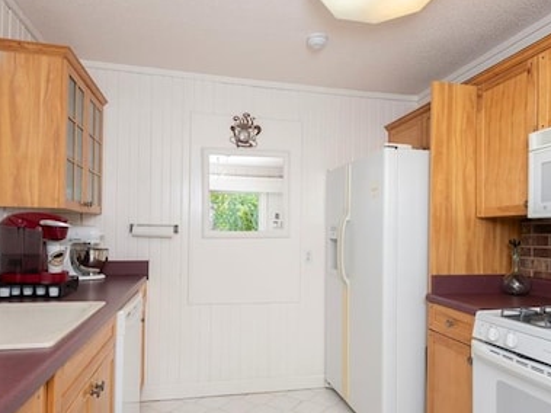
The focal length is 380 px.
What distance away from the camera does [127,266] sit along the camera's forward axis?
2.74 metres

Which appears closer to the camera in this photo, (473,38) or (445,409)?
(445,409)

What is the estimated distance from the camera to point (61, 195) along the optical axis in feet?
6.39

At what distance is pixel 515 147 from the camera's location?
1.99 meters

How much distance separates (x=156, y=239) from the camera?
9.30 ft

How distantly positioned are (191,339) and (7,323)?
1.58 metres

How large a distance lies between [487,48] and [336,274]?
1807 mm

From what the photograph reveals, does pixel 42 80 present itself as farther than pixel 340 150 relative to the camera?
No

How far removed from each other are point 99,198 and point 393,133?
2285mm

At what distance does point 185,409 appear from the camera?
8.48 ft

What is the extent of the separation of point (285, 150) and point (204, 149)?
65 cm

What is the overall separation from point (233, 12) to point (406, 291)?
6.01 ft

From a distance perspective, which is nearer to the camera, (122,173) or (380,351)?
(380,351)

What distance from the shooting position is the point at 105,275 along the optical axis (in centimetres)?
266

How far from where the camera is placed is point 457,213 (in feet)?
7.21

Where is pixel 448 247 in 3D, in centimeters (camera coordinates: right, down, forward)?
(99, 25, 218)

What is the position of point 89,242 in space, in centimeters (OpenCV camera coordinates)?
(-119, 24, 242)

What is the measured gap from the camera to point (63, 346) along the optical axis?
38.5 inches

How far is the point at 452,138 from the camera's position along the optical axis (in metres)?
2.22

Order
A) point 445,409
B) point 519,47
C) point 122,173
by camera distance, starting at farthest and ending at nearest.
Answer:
point 122,173
point 519,47
point 445,409

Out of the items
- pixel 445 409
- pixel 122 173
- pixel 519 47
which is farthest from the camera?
pixel 122 173

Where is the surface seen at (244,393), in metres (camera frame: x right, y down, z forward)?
(-0.24, 1.46, 2.85)

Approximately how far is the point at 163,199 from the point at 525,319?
2350 millimetres
